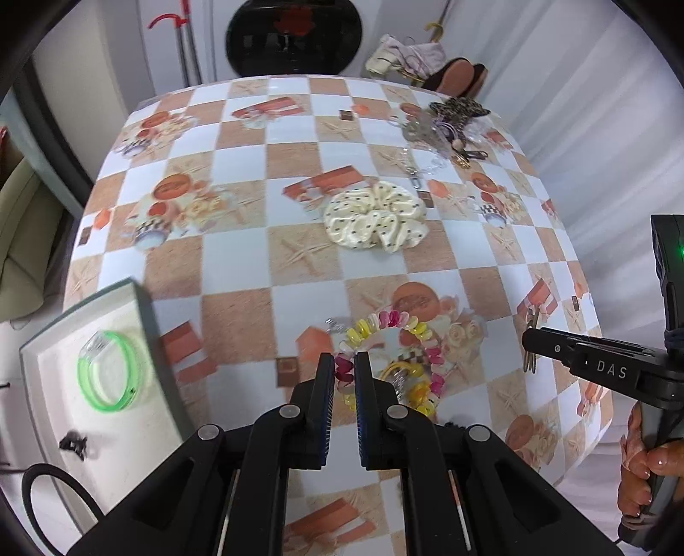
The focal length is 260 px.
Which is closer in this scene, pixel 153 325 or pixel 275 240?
pixel 153 325

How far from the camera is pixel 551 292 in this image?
0.30 meters

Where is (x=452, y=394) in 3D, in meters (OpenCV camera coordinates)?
(0.106, 0.100, 0.230)

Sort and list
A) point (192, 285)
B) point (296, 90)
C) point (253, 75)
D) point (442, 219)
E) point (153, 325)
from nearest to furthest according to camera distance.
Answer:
point (153, 325), point (192, 285), point (442, 219), point (296, 90), point (253, 75)

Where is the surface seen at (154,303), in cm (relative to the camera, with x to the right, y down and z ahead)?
(-18.0, 1.0, 20.2)

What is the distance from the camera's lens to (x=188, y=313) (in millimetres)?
207

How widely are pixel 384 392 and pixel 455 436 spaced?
3.2 centimetres

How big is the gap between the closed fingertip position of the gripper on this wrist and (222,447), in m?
0.08

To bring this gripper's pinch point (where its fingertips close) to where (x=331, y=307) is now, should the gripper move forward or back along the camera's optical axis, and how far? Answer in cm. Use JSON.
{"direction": "forward", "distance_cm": 10.5}

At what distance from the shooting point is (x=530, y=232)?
33.5cm

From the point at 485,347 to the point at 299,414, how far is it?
244 mm

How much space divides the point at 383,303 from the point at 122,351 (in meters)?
0.26

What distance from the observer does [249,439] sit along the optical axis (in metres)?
0.07

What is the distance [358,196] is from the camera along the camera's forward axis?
0.827ft

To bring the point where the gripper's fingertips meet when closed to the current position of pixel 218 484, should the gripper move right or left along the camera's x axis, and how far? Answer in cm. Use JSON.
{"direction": "left", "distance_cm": 3.5}

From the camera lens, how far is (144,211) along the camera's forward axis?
0.744 ft

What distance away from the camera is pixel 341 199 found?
0.830ft

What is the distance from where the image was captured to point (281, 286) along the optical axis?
233 millimetres

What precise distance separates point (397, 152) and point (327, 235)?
176 millimetres

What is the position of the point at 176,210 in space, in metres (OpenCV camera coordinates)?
(-0.184, -0.090, 0.235)

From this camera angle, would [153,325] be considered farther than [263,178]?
No

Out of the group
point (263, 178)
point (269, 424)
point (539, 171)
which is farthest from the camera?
point (539, 171)

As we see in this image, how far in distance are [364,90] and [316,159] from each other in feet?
0.71

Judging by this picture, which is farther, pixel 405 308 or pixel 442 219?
pixel 442 219

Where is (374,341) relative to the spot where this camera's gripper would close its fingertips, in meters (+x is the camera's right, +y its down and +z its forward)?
(0.027, 0.009, 0.102)

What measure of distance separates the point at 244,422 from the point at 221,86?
19.27 inches

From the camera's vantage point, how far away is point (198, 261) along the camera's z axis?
22.4 cm
